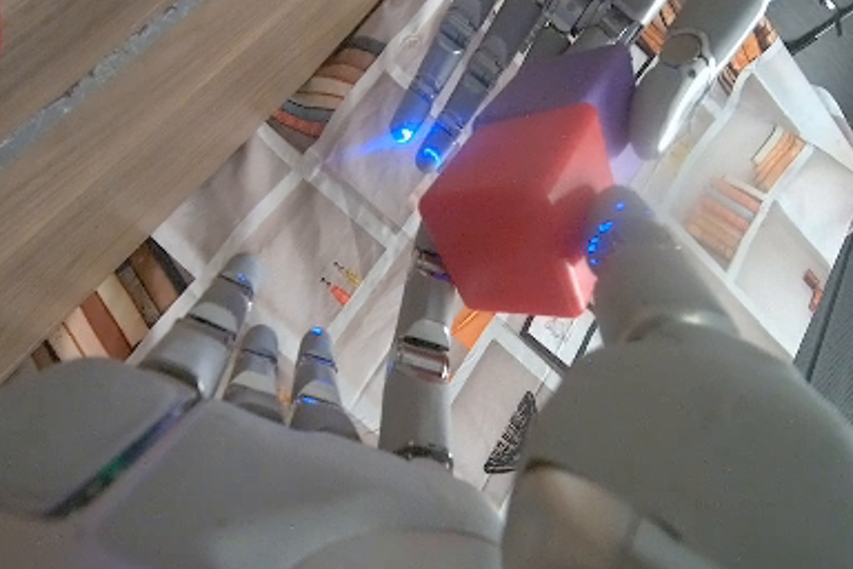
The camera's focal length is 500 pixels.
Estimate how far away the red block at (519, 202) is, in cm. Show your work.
Real size ≈ 5.7 cm
Edge pixels: (500, 124), (547, 313)
Size in the image = √((547 − 500)² + (313 − 124)²) = 195 px
Distance = focal length × real size ÷ size in the image = 500 × 5.7 ÷ 195 = 14.6 cm
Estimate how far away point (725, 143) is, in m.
0.810
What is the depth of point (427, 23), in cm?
67.8
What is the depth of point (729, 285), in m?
0.780
